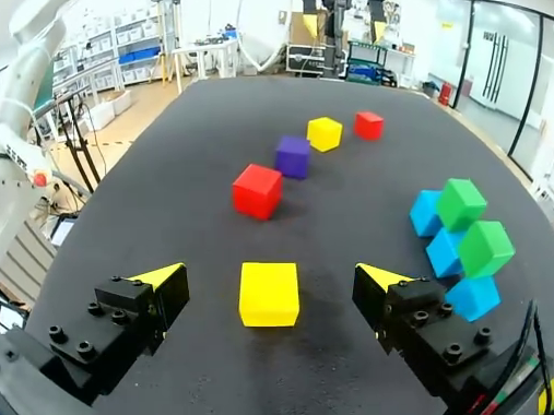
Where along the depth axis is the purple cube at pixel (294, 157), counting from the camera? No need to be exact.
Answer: 0.21 meters
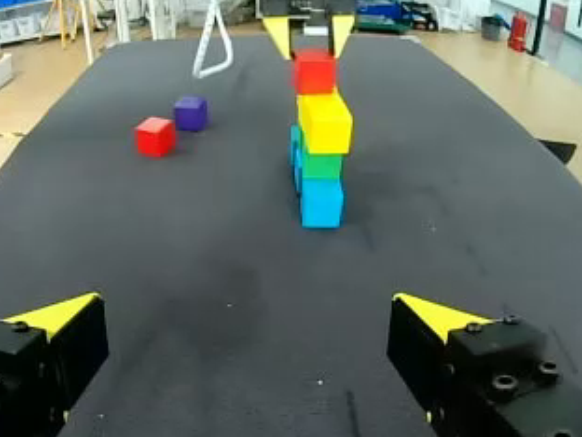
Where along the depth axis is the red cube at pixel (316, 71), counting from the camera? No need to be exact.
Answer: 0.30 meters
